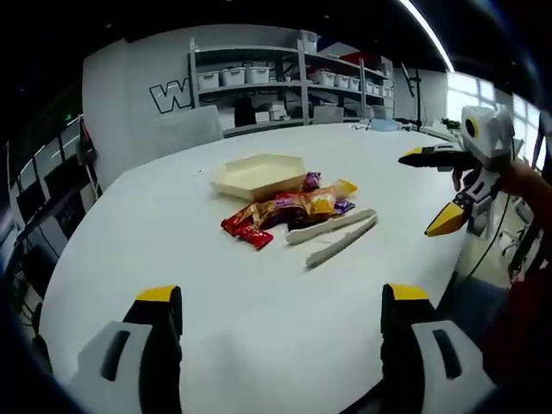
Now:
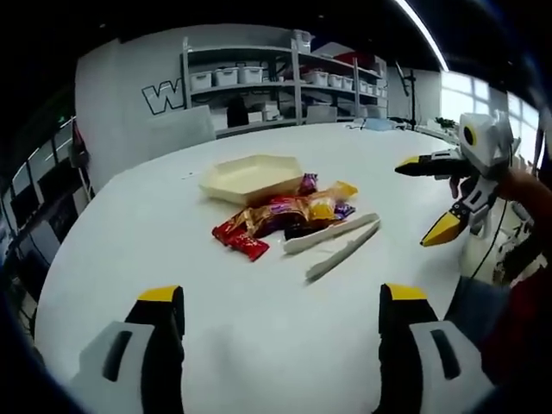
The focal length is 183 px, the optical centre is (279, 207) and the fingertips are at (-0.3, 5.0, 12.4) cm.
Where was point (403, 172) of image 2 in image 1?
[406, 163]
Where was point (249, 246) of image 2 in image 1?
[255, 236]
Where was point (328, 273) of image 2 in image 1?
[327, 261]
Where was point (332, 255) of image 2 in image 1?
[331, 244]
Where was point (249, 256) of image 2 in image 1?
[255, 246]
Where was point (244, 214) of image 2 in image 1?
[251, 208]
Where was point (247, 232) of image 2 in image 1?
[254, 224]
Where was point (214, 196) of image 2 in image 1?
[223, 192]
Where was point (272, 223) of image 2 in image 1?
[277, 216]
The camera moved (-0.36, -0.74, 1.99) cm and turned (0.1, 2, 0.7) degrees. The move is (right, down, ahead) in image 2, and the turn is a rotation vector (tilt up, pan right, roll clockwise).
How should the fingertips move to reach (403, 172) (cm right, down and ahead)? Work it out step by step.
Same point in image 1: (406, 163)
Lens distortion: too large to triangulate
Depth: about 24.1 cm
Right of the camera: about 19.8 cm
Down from the camera: about -5.6 cm
From the fingertips = (right, down, depth) - fingertips = (19.8, -5.6, 24.1) - (-0.3, 5.0, 12.4) = (20.1, -10.6, 11.7) cm
Is that point where the fingertips would close? no
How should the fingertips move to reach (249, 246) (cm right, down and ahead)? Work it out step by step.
Same point in image 1: (255, 236)
Lens distortion: small
With the camera's turn undone = (255, 236) rotated by (-0.1, -2, -0.7) degrees = (249, 237)
Disparity in y = 237 - 246 = -9 px, too small to triangulate
Depth: about 20.4 cm
Right of the camera: about -3.5 cm
Down from the camera: about 4.4 cm
From the fingertips = (right, down, depth) - fingertips = (-3.5, 4.4, 20.4) - (-0.3, 5.0, 12.4) = (-3.2, -0.6, 8.0) cm
Is that point where the fingertips would close? no
